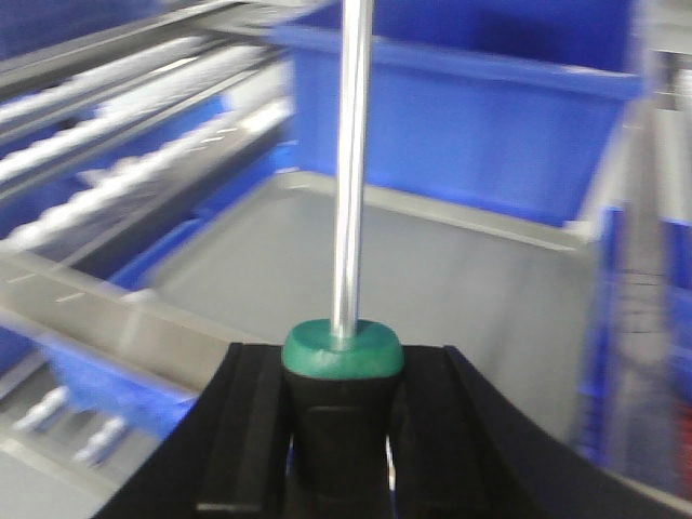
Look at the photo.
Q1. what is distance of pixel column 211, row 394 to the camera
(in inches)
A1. 3.8 inches

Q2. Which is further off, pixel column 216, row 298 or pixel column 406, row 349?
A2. pixel column 216, row 298

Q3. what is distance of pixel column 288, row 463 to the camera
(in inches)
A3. 4.1 inches

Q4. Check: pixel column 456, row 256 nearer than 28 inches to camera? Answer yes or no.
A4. yes

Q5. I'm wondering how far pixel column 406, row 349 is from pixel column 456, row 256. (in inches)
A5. 15.5 inches

